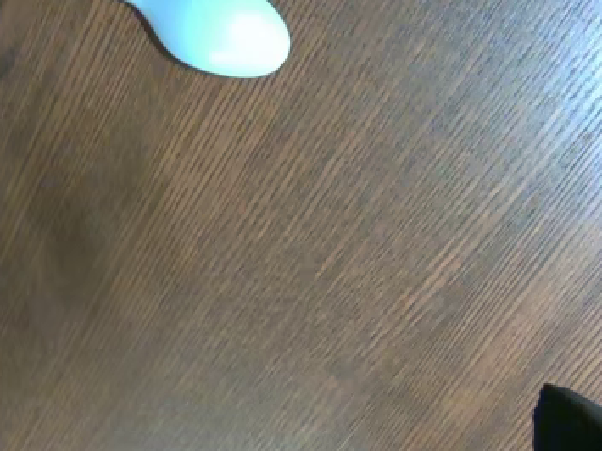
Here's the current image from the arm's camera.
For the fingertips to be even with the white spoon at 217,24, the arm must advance 12.9 centimetres.
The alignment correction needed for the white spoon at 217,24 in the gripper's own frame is 0.9 centimetres to the left and 5.3 centimetres up.
